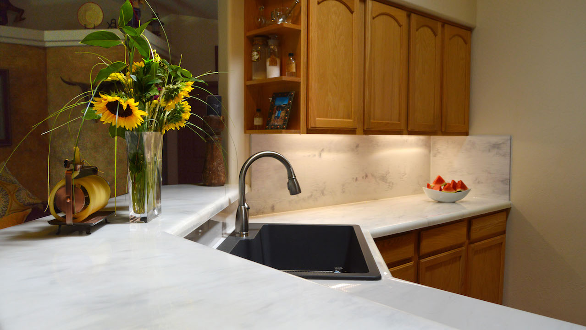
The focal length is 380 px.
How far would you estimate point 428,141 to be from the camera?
3271 mm

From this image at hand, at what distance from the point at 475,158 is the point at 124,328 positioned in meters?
3.08

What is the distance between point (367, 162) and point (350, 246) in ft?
3.89

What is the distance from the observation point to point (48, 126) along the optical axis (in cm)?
103

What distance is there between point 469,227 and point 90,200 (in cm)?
228

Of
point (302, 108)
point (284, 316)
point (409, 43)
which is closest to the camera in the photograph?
point (284, 316)

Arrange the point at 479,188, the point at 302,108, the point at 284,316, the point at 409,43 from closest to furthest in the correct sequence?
the point at 284,316
the point at 302,108
the point at 409,43
the point at 479,188

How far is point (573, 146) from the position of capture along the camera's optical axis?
2537 millimetres

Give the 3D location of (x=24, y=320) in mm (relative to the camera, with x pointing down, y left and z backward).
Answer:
(182, 314, -449)

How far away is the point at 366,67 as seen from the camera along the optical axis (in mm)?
2262

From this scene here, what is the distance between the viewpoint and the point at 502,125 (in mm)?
2885

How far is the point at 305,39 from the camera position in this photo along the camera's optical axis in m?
1.95

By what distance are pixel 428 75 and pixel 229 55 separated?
145 cm

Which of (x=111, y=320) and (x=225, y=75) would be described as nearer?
(x=111, y=320)

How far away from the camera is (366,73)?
7.43ft

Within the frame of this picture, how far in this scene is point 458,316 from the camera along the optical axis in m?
0.79

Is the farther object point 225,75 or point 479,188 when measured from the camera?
point 479,188

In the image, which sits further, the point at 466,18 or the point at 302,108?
the point at 466,18

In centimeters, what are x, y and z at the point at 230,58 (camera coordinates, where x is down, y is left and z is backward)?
(-56, 33, -201)

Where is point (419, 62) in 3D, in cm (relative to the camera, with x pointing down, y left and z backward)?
(-70, -87, -262)

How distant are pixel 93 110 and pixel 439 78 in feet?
7.96

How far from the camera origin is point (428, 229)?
219 cm

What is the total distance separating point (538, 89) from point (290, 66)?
1887 millimetres
